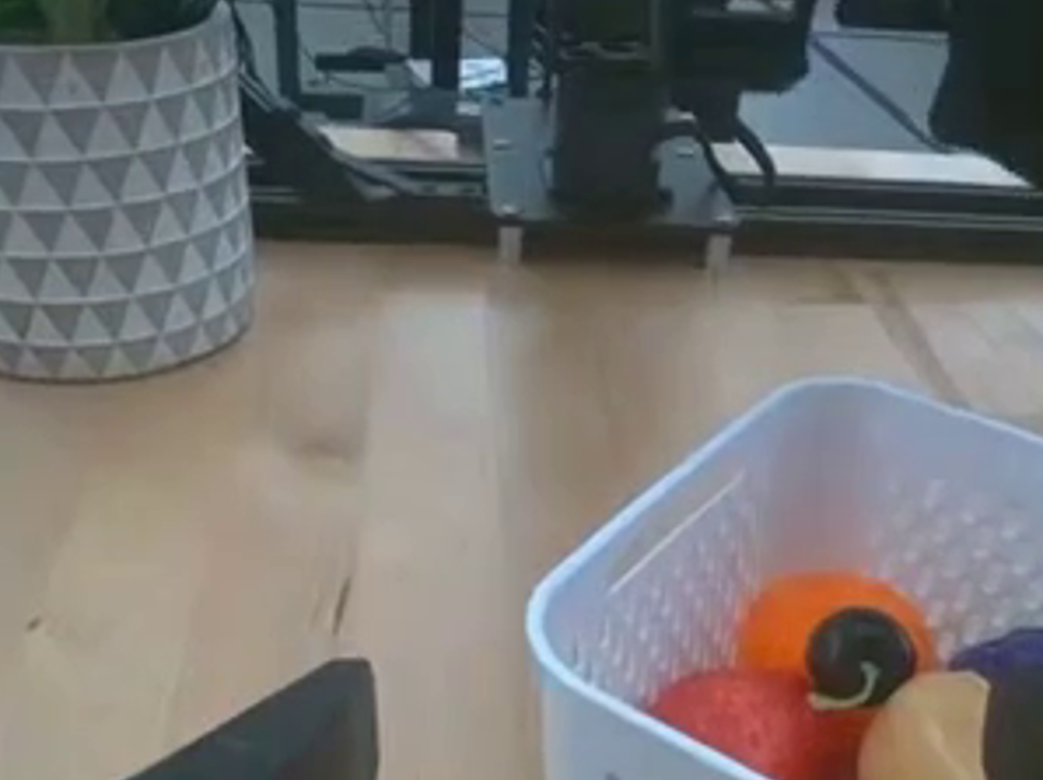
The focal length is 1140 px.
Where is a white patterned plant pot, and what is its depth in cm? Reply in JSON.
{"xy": [64, 148], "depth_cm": 39.3}
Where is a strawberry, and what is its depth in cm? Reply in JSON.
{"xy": [740, 708], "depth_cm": 26.3}
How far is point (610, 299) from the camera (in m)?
0.551
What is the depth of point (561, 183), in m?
0.580
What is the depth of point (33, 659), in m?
0.320
